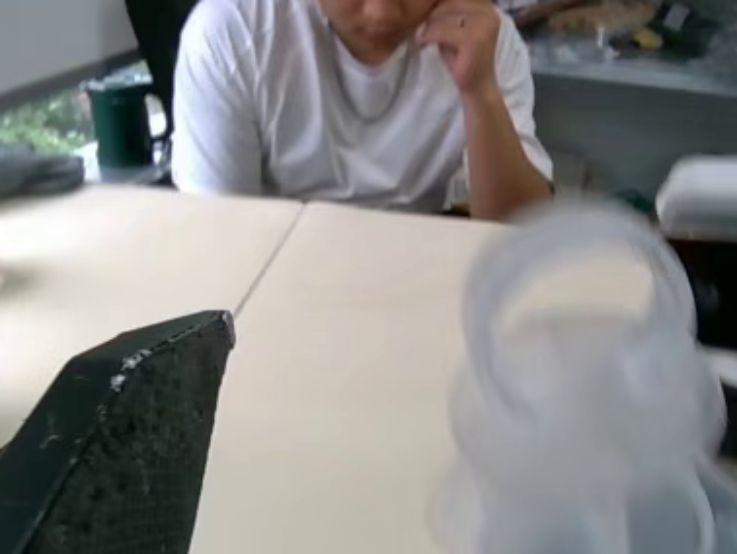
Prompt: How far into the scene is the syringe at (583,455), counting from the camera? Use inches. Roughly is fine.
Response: 4

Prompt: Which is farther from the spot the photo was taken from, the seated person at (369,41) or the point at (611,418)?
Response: seated person at (369,41)

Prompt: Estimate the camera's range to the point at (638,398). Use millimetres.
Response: 109

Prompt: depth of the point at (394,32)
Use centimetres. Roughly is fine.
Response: 88

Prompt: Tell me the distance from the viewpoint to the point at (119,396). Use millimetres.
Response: 73

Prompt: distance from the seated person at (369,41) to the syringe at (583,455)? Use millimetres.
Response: 850

